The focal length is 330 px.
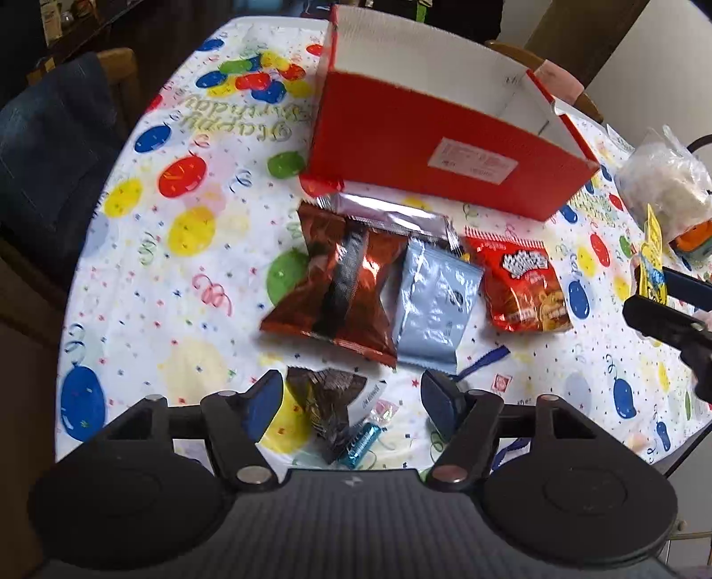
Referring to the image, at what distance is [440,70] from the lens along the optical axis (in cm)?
36.1

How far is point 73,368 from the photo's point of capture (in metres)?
0.169

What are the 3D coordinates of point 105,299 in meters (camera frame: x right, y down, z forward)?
(-0.182, 0.002, 0.196)

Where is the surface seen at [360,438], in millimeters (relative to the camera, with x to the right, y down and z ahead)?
(5, 87, 193)

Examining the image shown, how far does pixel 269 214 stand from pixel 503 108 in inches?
15.45

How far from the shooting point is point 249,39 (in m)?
0.379

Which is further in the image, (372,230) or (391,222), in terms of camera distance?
(391,222)

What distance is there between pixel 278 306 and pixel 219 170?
0.503 ft

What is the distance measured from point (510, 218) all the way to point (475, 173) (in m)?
0.084

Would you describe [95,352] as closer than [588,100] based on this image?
Yes

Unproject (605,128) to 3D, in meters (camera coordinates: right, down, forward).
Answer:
(0.721, -0.478, 0.653)

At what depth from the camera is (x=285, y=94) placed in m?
0.330

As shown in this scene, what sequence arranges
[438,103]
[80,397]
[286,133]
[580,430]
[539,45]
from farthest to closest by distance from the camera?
[539,45], [286,133], [438,103], [80,397], [580,430]

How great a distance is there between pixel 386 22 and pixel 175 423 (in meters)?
0.440

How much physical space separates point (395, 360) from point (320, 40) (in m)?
0.508

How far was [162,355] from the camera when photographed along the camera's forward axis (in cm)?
19.3

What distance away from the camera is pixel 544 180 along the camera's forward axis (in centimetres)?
27.6

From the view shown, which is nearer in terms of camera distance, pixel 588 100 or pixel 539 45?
pixel 588 100

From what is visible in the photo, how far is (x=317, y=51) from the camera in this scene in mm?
401

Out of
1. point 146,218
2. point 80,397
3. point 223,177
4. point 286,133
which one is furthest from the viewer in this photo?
point 286,133

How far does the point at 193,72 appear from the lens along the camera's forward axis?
1.071 feet

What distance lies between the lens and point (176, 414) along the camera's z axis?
0.085 meters

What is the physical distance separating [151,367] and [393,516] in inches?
7.77
